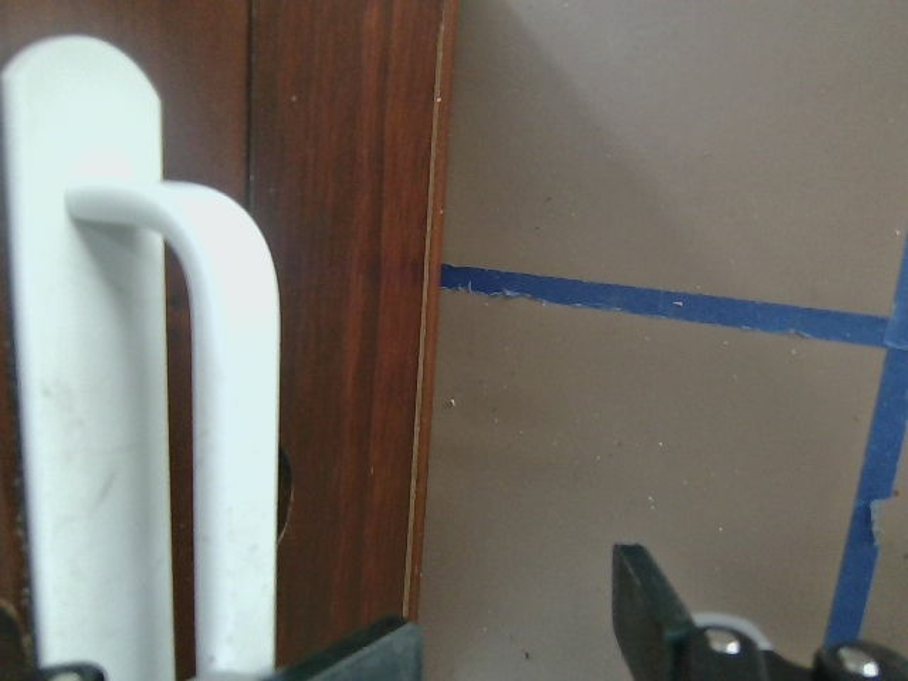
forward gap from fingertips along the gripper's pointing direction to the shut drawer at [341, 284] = 42 millimeters
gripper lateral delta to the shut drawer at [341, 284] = left: 47 millimeters
